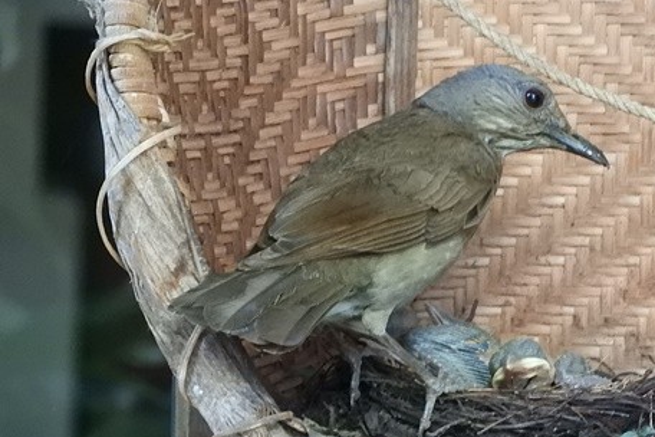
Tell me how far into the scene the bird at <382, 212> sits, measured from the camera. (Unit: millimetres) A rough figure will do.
537 mm.
